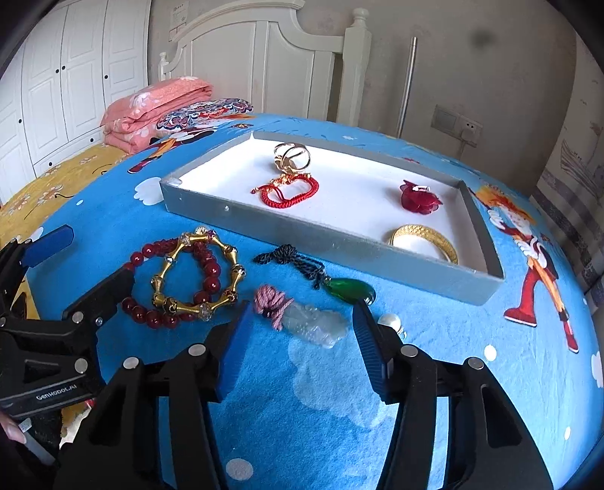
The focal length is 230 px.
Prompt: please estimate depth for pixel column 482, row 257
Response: 15.5cm

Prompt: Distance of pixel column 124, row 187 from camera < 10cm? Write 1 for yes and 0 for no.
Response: 0

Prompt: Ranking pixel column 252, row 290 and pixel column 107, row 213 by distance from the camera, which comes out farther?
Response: Pixel column 107, row 213

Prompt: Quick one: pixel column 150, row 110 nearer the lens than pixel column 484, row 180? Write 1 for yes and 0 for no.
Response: 0

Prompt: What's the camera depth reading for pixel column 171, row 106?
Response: 82.4cm

